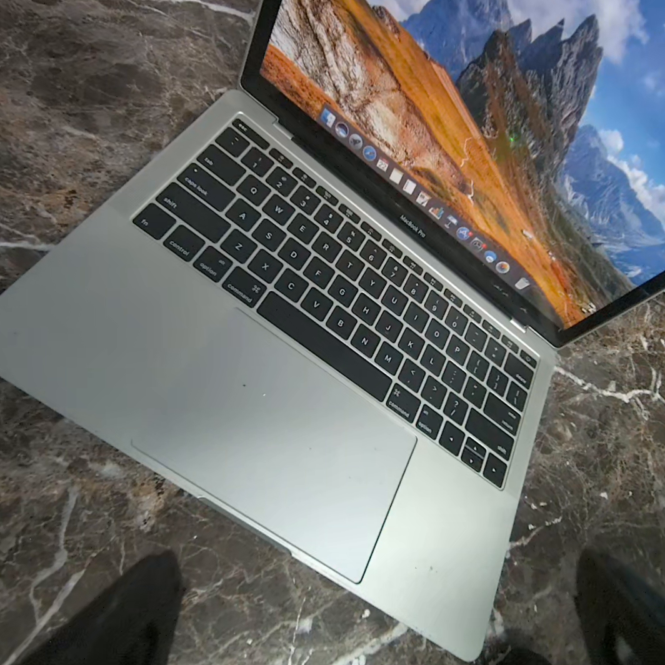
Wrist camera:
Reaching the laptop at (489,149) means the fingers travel 7 cm right, 7 cm up and 22 cm forward.
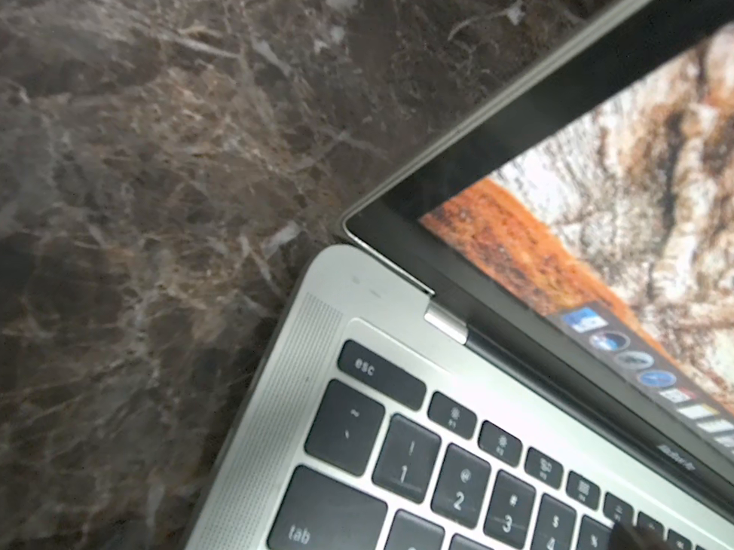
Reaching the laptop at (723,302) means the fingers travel 8 cm right, 3 cm up and 4 cm forward.
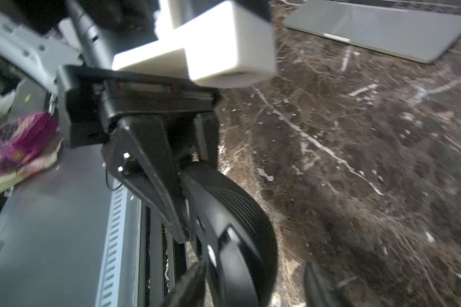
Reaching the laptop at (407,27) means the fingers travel 25 cm right, 14 cm up and 30 cm forward.
